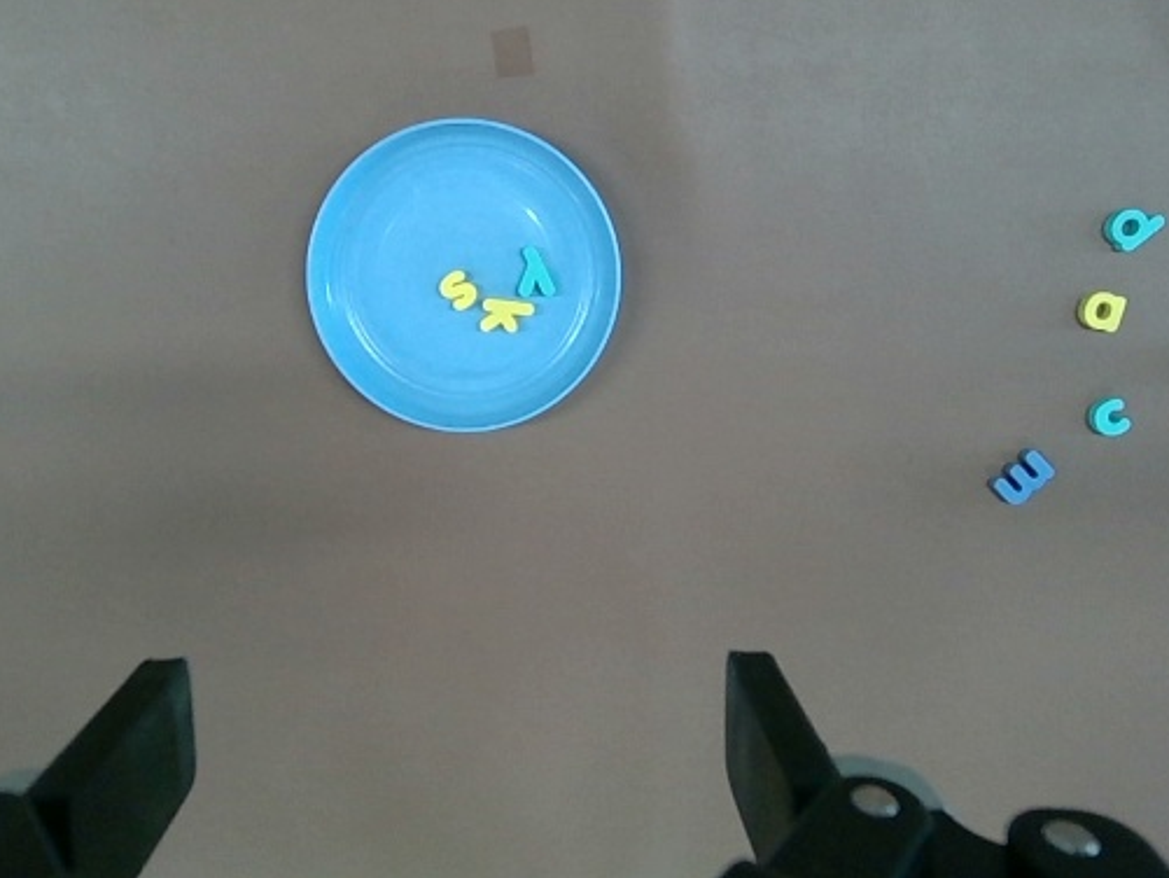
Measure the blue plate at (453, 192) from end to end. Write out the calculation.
Physical size: about 19.7 cm
Edges: (306, 275), (619, 275)
Size in pixels = 619 - 306 = 313 px
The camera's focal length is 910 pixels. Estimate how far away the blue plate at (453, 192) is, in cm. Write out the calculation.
Depth = focal length * physical size / size in pixels = 910 * 19.7 / 313 = 57.3 cm
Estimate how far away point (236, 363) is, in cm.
60.4
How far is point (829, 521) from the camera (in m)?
0.615
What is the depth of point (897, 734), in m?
0.637
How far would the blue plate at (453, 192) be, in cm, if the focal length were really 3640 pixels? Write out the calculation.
Depth = focal length * physical size / size in pixels = 3640 * 19.7 / 313 = 229.1 cm
